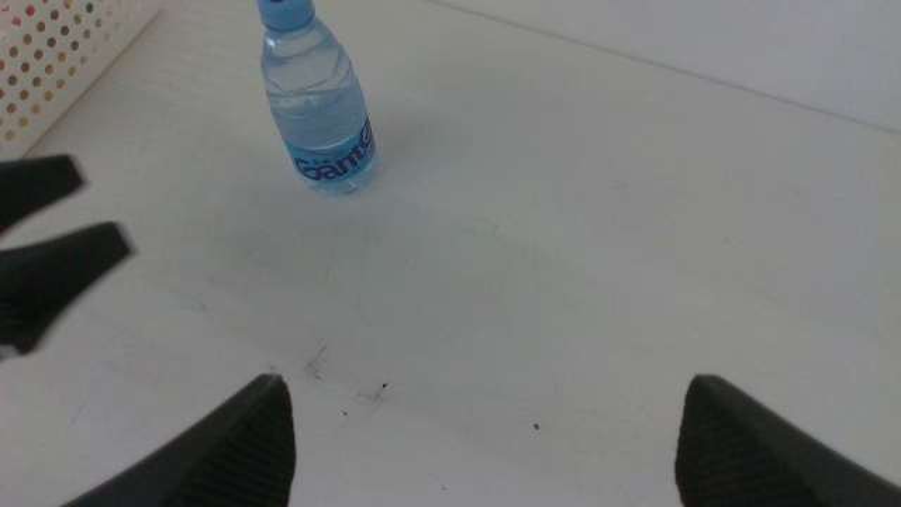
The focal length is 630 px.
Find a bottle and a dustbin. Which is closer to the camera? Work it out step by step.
Bottle: at (320, 106), depth ≈ 42.3 cm
Dustbin: at (58, 57), depth ≈ 53.3 cm
Comparison: 42.3 < 53.3
Answer: bottle
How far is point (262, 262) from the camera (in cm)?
47.5
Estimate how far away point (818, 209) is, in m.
0.491
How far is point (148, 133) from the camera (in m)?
0.549
